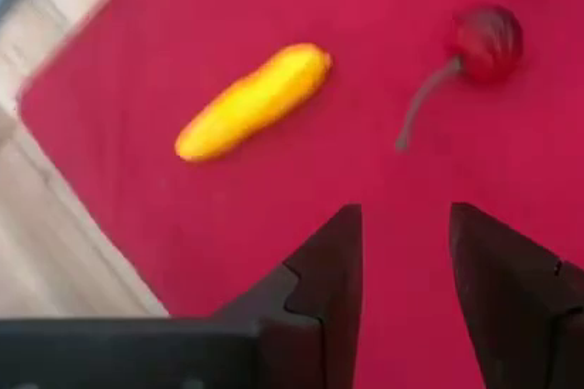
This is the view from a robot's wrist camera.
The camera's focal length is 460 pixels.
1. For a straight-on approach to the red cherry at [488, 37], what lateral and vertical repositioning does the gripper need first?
Right by 29 mm, up by 35 mm
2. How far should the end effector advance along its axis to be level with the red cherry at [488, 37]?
51 mm
